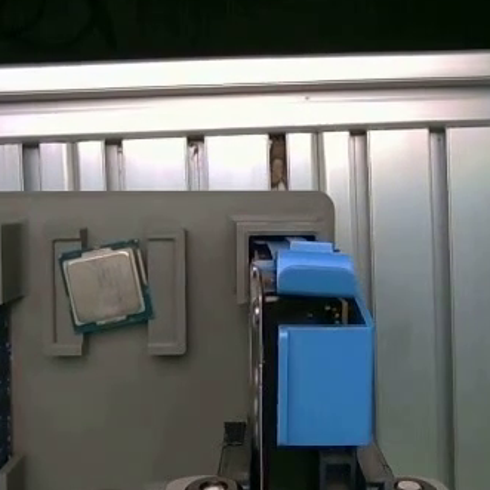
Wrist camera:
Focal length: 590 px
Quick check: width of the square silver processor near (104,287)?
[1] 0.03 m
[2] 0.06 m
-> [1]
